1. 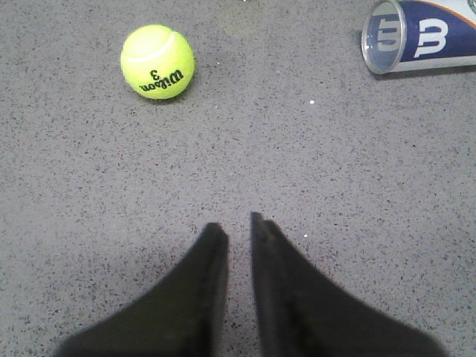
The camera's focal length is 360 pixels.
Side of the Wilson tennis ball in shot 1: left.
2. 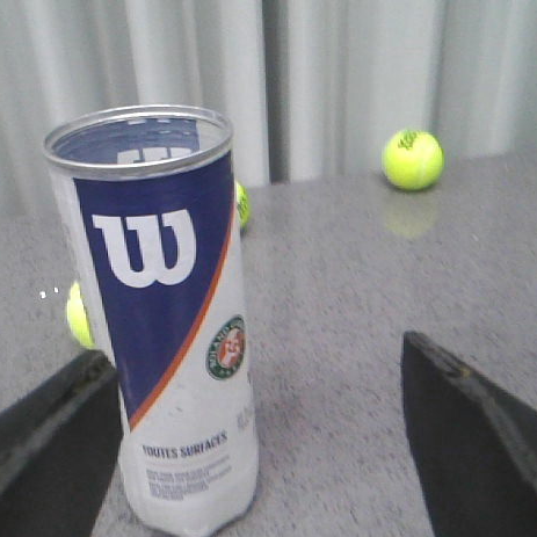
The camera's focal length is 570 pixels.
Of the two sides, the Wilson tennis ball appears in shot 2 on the right.
